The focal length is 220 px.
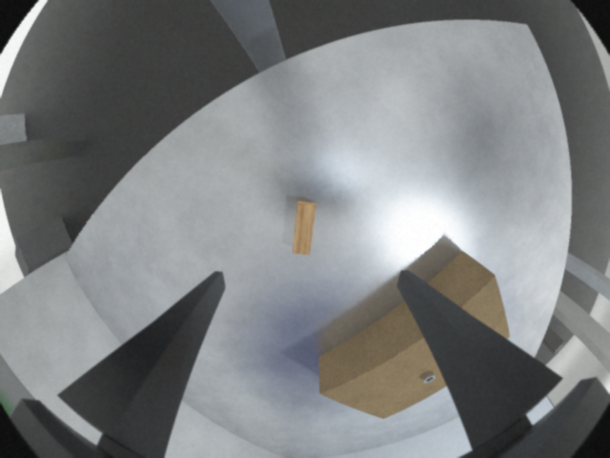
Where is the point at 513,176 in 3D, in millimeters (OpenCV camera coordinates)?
(283, -71, 194)

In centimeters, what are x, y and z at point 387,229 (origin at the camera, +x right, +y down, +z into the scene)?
(8.9, 0.1, 22.3)

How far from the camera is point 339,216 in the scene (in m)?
0.22

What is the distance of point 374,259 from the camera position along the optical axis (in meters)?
0.23

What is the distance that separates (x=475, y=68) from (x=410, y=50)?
9.4 centimetres

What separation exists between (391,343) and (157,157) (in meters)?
0.35

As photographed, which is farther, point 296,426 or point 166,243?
point 296,426

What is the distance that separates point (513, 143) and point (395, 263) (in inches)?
9.43

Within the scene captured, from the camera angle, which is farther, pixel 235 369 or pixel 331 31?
pixel 331 31

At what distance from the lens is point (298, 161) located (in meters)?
0.20

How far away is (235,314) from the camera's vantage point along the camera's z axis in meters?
0.27

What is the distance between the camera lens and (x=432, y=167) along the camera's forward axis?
20.0 cm

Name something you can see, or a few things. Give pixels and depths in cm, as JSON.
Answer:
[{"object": "block", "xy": [303, 227], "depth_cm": 21.0}, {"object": "box", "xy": [400, 349], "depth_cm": 19.8}, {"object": "nut", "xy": [428, 377], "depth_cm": 20.3}]

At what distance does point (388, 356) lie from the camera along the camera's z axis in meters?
0.20

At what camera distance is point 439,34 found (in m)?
0.15

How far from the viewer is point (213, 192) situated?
0.710ft

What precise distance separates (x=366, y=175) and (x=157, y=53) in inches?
47.86
